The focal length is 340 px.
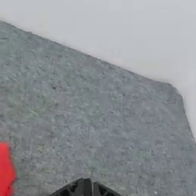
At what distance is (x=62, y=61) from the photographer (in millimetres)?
619

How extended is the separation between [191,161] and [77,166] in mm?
267

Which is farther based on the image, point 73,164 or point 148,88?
point 148,88

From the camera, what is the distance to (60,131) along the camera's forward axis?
1.664 ft

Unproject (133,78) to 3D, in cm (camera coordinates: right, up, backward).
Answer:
(7.5, 4.0, -71.2)

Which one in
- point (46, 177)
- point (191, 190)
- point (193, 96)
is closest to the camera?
point (46, 177)

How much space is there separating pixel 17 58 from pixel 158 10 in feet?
0.885

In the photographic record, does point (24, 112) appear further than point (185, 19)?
No

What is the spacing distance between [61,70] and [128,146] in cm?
17.5

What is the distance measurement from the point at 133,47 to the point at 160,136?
18.8cm

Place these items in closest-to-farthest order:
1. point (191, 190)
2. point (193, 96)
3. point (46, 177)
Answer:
point (46, 177)
point (191, 190)
point (193, 96)

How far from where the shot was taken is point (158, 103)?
0.702 metres

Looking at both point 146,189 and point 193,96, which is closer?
point 146,189

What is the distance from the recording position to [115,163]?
52.8 cm

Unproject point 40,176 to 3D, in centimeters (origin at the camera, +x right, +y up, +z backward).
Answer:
(-7.4, -10.2, -43.5)

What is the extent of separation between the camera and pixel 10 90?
19.89 inches

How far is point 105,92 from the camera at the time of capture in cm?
63.0

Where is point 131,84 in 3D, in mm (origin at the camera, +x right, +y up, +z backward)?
(68, 27, -693)

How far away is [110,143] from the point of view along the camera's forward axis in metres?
0.550

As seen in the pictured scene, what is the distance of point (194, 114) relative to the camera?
2.455 feet

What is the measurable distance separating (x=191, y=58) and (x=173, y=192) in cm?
31.7

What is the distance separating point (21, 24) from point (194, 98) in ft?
1.306

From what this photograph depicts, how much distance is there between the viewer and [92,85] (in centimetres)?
61.7
